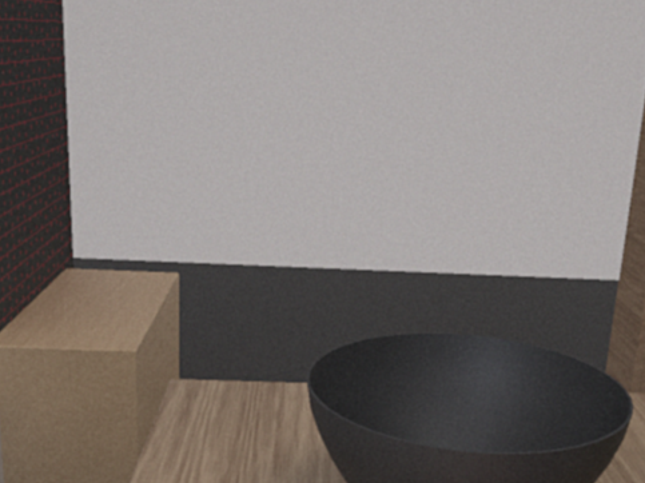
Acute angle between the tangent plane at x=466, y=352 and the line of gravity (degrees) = 12
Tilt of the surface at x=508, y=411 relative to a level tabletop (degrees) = 60
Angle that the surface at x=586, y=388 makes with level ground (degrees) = 75
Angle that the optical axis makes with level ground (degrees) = 12
